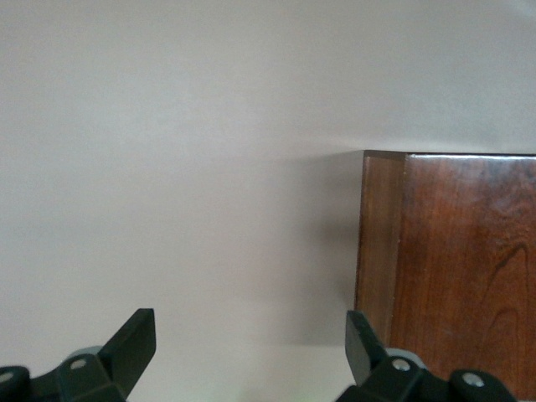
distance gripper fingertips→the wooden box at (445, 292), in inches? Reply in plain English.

14.4 in from the fingertips.

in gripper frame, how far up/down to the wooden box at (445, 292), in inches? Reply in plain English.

The gripper should go 3.1 in down.

